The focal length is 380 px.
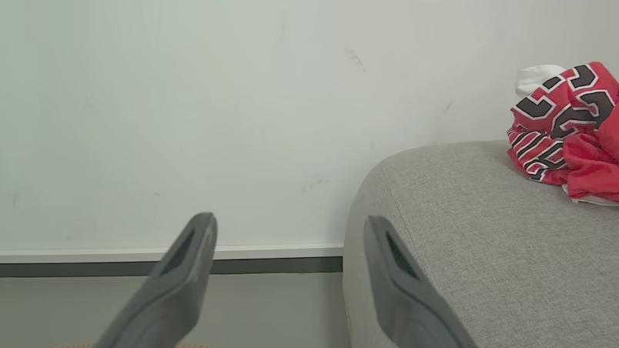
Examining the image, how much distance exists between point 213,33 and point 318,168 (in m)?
0.277

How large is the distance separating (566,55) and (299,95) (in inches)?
16.53

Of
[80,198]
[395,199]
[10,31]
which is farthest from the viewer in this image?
[80,198]

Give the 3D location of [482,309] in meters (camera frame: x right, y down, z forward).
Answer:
(0.125, 0.098, 0.266)

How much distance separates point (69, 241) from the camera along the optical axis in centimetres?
73.1

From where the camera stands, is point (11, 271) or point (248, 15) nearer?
point (248, 15)

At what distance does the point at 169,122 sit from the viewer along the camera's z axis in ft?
2.059

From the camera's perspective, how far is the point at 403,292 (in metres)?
0.079

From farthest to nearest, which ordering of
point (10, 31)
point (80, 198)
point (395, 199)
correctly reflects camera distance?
1. point (80, 198)
2. point (10, 31)
3. point (395, 199)

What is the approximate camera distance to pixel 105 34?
562mm

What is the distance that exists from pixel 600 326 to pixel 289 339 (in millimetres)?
500

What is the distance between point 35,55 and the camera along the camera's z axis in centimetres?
57.1

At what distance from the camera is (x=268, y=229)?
2.408 ft

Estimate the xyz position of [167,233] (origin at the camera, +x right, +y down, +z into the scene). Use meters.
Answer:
(-0.284, 0.119, 0.729)

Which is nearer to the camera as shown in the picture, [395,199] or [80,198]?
[395,199]

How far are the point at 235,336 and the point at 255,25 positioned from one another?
516 mm

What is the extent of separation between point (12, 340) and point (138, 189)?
35.5cm

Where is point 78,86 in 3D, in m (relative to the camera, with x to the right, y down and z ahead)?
(-0.373, -0.142, 0.596)

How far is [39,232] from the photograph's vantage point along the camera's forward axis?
2.362ft

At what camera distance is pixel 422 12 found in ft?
1.856

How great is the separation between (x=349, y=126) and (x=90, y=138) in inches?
17.62

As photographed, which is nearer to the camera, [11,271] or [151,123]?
[151,123]

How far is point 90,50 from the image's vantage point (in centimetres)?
57.2
